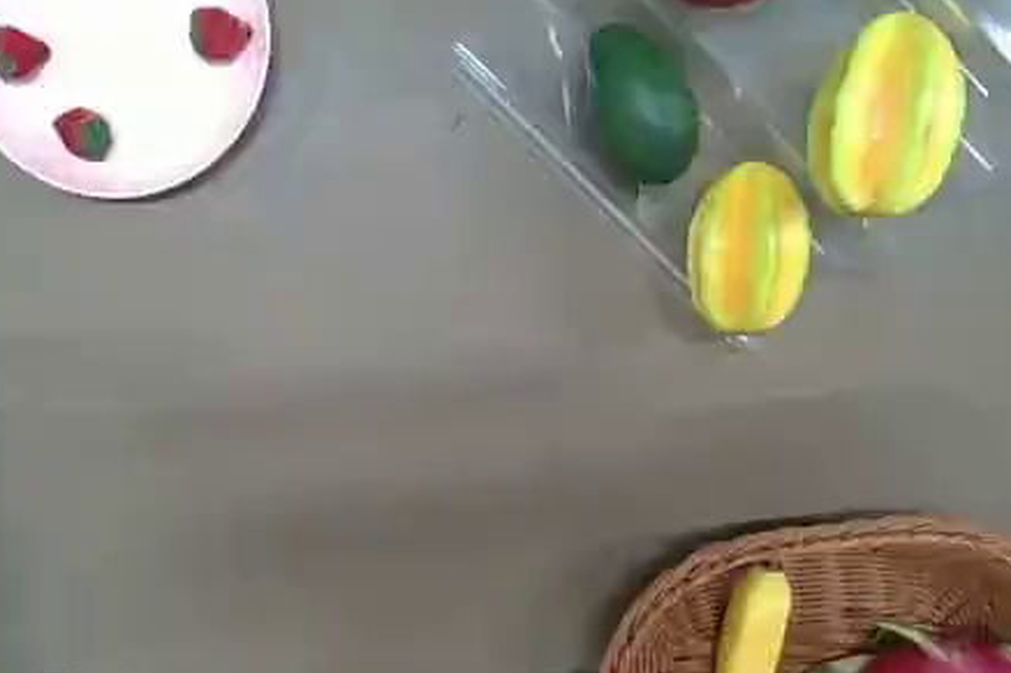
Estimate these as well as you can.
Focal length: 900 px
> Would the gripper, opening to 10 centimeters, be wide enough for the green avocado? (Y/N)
Y.
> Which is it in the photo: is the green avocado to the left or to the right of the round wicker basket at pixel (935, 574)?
Left.
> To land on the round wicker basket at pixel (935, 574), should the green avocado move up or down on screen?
Down.
